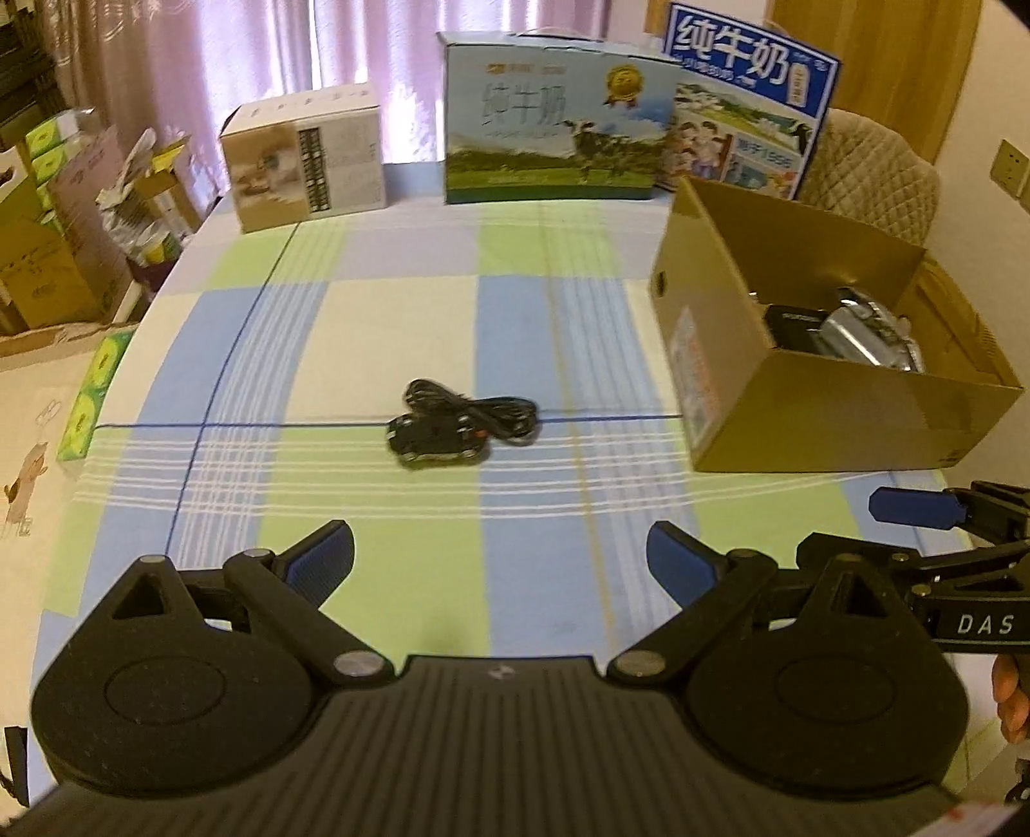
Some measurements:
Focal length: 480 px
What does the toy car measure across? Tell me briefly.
Just about 0.032 m.
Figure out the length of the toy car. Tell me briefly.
0.068 m, roughly.
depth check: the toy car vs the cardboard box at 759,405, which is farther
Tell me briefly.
The toy car is further away.
